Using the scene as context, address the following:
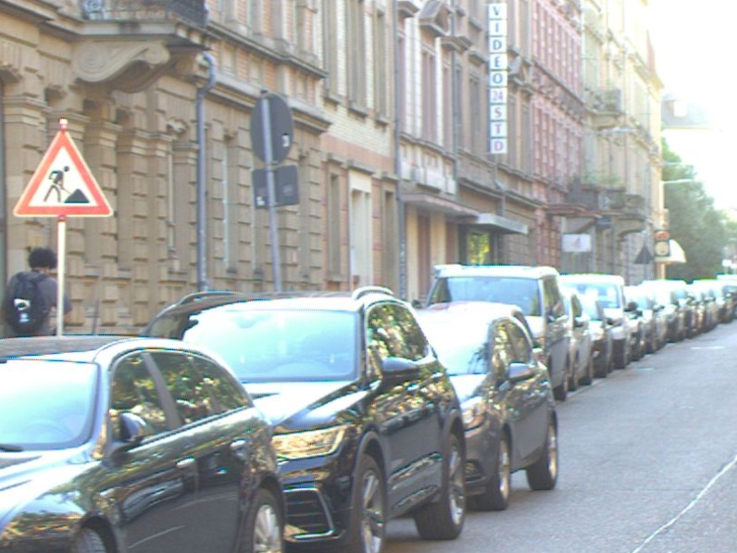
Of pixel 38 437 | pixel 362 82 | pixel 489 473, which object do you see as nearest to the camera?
pixel 38 437

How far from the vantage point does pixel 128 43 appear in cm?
3985

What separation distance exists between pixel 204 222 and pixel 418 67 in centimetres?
2306

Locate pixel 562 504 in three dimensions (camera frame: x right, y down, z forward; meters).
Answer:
(1.49, 1.73, 24.28)

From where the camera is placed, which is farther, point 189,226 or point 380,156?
point 380,156

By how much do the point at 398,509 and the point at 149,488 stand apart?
4659 mm

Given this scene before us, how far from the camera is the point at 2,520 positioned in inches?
507

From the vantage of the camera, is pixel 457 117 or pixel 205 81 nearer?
pixel 205 81

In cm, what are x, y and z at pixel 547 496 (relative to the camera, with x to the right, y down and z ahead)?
(146, 176, 2570)

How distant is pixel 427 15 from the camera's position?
70552mm

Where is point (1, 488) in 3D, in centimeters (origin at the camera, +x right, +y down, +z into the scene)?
(-153, 88, 1322)

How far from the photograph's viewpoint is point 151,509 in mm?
13952

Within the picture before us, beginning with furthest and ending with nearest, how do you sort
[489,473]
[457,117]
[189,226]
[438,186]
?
[457,117] → [438,186] → [189,226] → [489,473]

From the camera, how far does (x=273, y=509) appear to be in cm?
1567

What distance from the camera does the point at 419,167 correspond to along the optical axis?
6895 centimetres

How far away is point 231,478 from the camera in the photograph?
48.7 ft

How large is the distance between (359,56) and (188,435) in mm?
46517

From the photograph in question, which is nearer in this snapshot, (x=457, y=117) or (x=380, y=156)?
(x=380, y=156)

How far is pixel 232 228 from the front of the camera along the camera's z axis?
4874 cm

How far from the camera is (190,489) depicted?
1474 centimetres

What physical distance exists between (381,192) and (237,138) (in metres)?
15.5

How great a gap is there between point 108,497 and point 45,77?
78.0 ft

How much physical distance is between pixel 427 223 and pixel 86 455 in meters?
55.6
